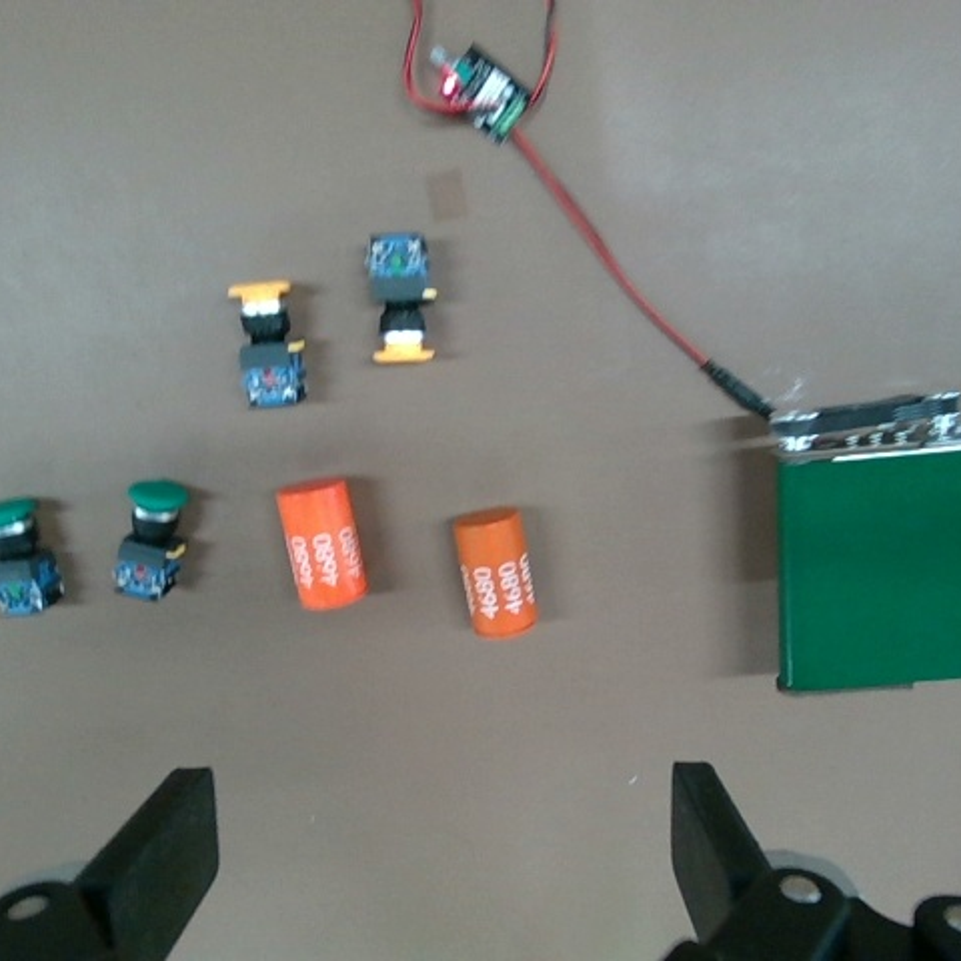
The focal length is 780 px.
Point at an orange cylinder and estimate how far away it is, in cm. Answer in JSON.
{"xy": [315, 509], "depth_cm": 49.8}
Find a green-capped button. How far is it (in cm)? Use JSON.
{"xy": [155, 495], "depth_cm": 51.7}
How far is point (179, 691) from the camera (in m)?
0.58
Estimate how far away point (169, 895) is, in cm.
12.8
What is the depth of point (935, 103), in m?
0.47
